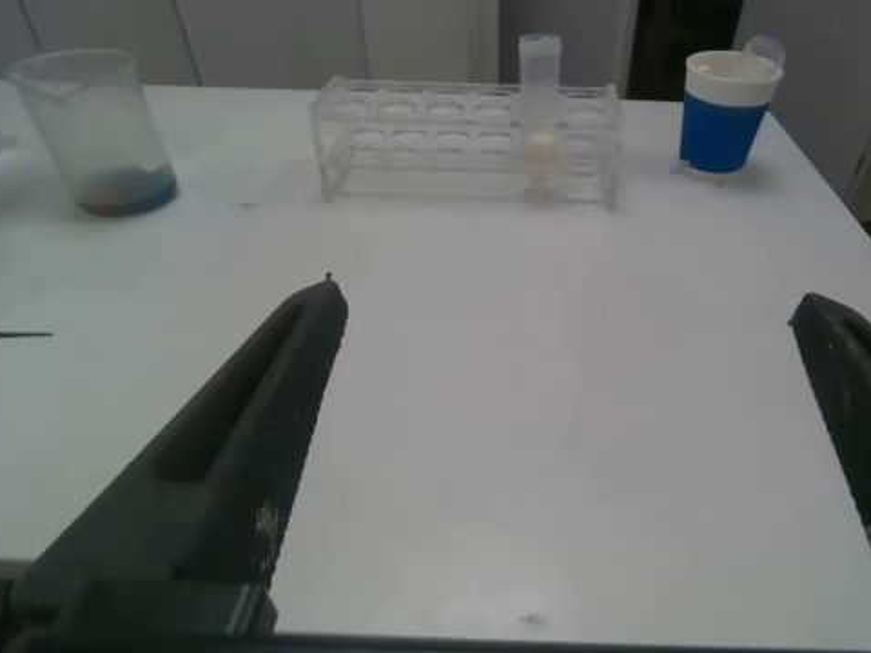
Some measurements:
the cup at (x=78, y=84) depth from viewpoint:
39.3 cm
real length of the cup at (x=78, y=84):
12.1 cm
